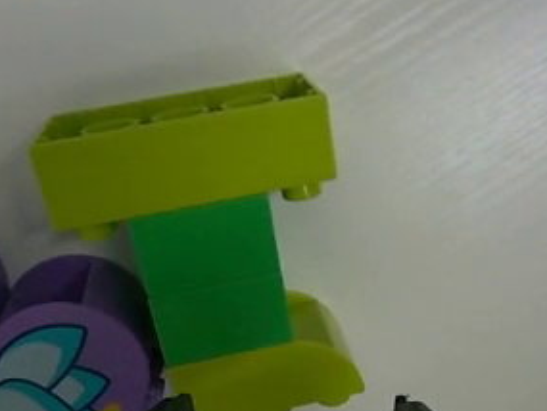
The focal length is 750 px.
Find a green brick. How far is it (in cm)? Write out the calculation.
Pixel: (231, 317)
Edge pixels: (158, 333), (286, 307)
Size in pixels = √((286 - 158)² + (333 - 307)²) = 131 px
Physical size ≈ 3.1 cm
Distance = focal length × physical size / size in pixels = 750 × 3.1 / 131 = 17.7 cm
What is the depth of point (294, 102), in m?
0.16
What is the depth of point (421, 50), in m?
0.19
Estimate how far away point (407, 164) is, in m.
0.20
